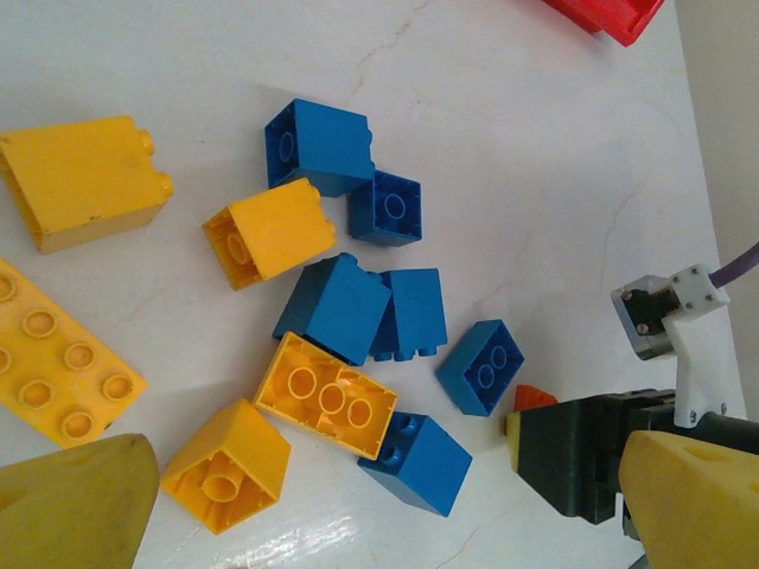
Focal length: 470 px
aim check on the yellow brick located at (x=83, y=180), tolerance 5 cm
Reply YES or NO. NO
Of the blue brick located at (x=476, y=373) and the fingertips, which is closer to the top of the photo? the blue brick located at (x=476, y=373)
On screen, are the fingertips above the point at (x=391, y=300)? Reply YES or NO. NO
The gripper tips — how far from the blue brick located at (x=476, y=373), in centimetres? 17.3 cm
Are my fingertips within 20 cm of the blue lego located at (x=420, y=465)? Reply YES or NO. YES
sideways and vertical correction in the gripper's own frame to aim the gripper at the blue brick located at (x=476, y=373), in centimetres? 5.0 cm to the right; 8.5 cm down
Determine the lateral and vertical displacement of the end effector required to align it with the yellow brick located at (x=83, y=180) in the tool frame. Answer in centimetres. 9.5 cm to the left; 3.8 cm up
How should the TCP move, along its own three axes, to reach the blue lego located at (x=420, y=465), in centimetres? 1.6 cm to the right; 9.5 cm down; 8.7 cm forward
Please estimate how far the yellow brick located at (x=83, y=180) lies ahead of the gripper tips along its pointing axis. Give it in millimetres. 75 mm
